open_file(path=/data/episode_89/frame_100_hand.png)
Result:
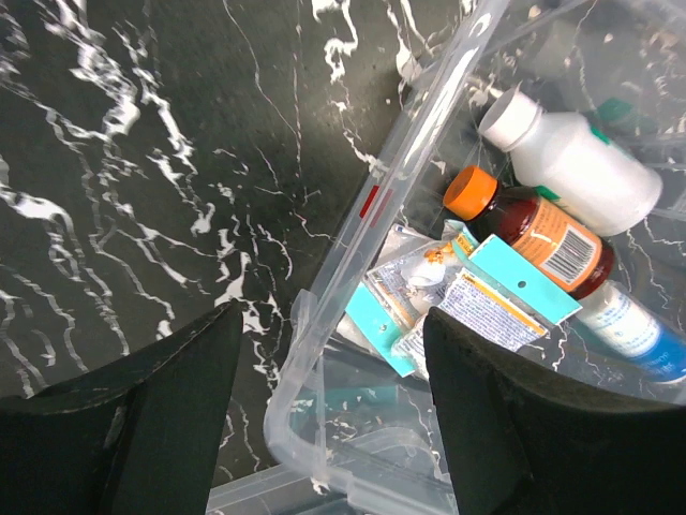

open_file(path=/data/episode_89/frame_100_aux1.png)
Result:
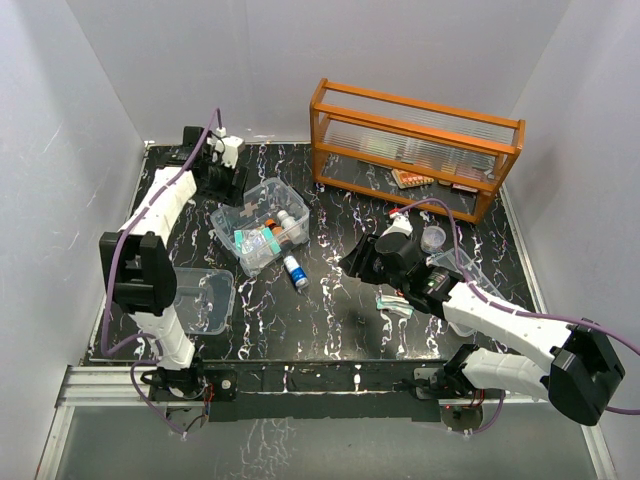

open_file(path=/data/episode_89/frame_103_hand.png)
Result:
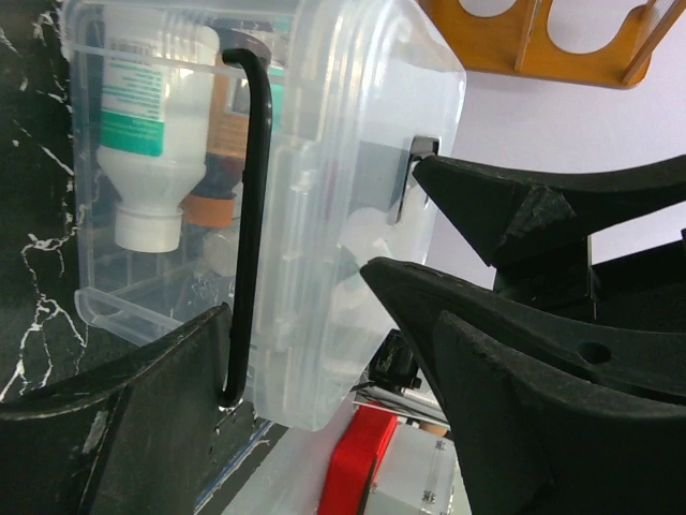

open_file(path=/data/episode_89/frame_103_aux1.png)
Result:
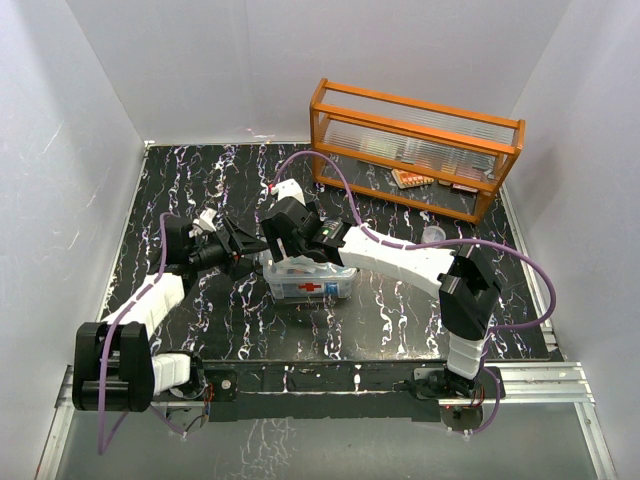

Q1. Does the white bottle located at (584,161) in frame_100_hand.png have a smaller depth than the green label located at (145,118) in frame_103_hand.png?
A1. No.

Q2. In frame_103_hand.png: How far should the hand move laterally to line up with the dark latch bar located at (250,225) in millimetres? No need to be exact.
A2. left by 22

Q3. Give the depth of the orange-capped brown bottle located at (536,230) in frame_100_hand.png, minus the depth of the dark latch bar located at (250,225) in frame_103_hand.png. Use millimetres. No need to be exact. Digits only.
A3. 111

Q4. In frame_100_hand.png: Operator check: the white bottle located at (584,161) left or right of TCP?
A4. right

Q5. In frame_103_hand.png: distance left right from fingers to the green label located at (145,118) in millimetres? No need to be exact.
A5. left by 76

